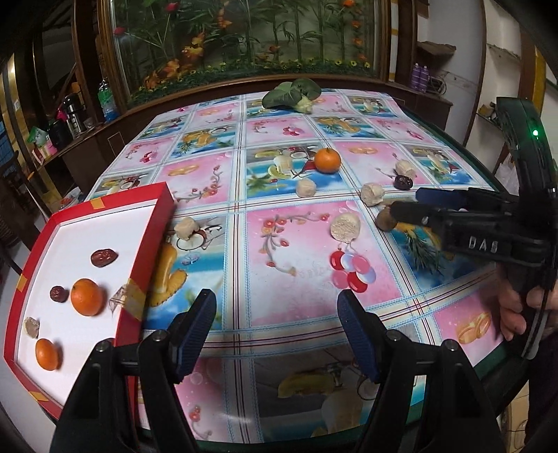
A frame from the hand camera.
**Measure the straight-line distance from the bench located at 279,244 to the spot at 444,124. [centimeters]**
187.1 cm.

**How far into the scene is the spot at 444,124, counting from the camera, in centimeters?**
115.1 cm.

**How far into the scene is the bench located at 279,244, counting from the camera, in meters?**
0.200 m.

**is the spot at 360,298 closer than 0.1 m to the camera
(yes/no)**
No.

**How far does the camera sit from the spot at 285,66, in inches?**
40.7 in.

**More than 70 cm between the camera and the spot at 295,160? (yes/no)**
No.

